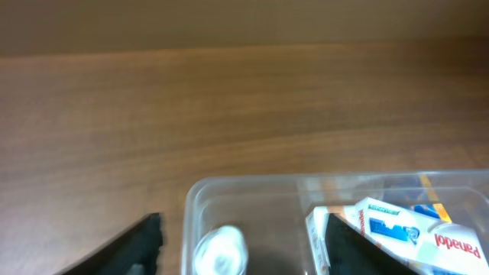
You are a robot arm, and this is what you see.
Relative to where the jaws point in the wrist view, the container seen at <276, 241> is 158 mm down.
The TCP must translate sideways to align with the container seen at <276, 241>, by 36 mm right.
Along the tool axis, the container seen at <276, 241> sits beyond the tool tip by 131 mm.
